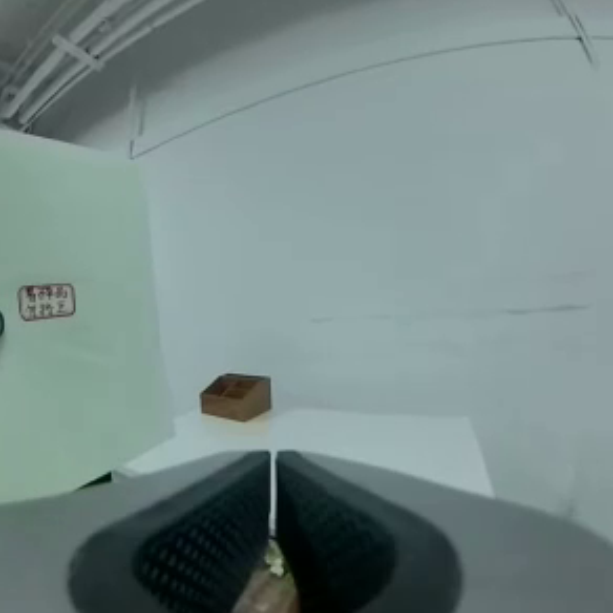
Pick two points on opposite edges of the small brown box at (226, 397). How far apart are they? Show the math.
Real size ≈ 24.2 cm
Edge pixels: (200, 397), (269, 397)
Apparent size = 269 - 200 = 69 px
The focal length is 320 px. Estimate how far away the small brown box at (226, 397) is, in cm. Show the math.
Distance from the camera = focal length * real size / apparent size = 320 * 24.2 / 69 = 112.2 cm
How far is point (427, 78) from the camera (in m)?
1.096
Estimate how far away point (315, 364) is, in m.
1.275
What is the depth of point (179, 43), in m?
1.856
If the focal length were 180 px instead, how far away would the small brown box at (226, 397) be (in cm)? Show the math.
Distance from the camera = focal length * real size / apparent size = 180 * 24.2 / 69 = 63.1 cm
